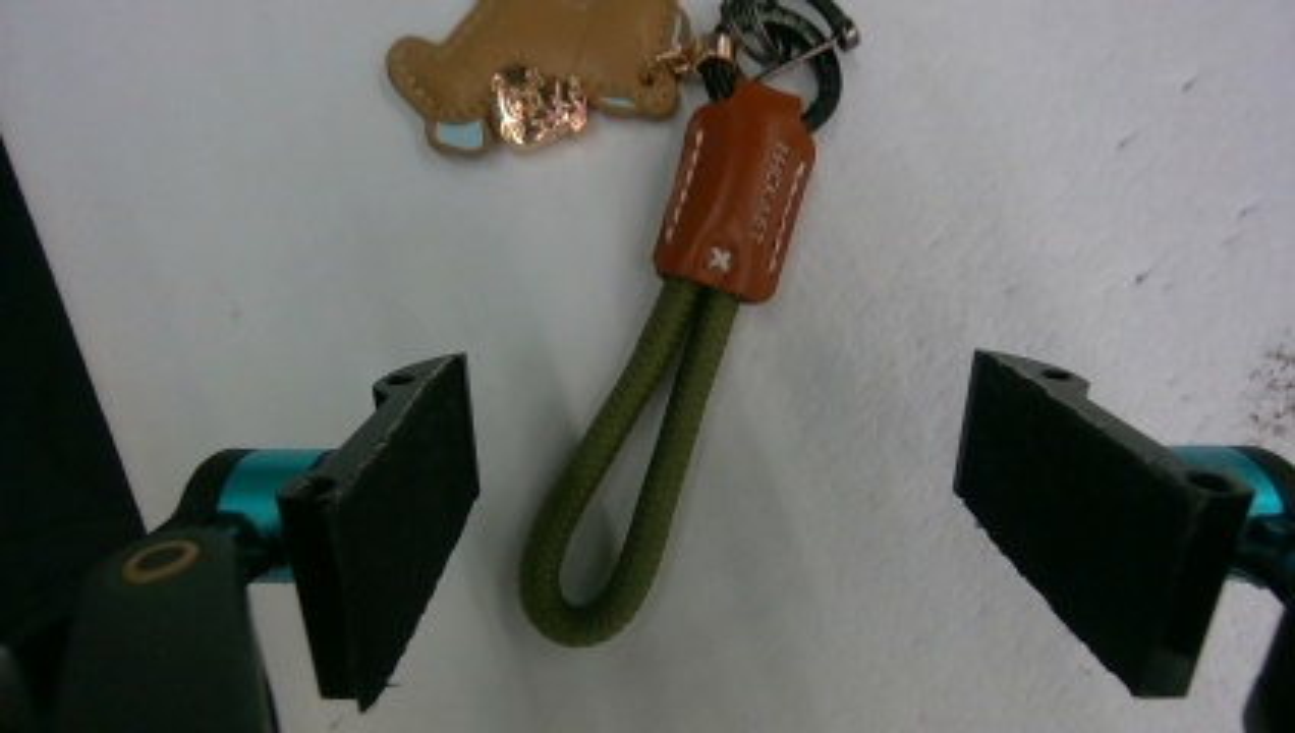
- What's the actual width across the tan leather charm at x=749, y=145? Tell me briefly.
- Somewhere near 2.3 cm.
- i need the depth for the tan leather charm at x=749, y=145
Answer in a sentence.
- I'd say 12.0 cm.
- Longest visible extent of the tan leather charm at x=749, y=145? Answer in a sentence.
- My estimate is 3.7 cm.
